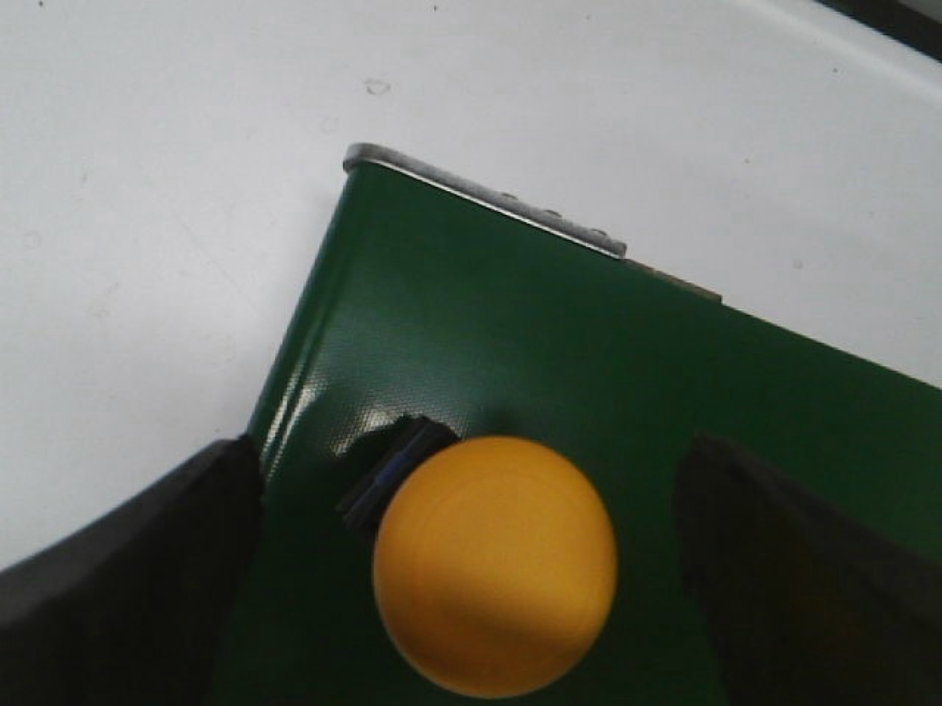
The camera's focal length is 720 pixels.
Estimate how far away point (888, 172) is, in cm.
31.1
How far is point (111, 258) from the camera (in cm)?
24.0
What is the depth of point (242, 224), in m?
0.25
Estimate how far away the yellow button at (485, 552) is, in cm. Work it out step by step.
True size ~ 4.2 cm
Edges: (397, 649), (570, 460)
Size in pixels = sqrt((570 - 397)**2 + (649 - 460)**2) = 256 px
Distance = focal length * true size / size in pixels = 720 * 4.2 / 256 = 11.8 cm
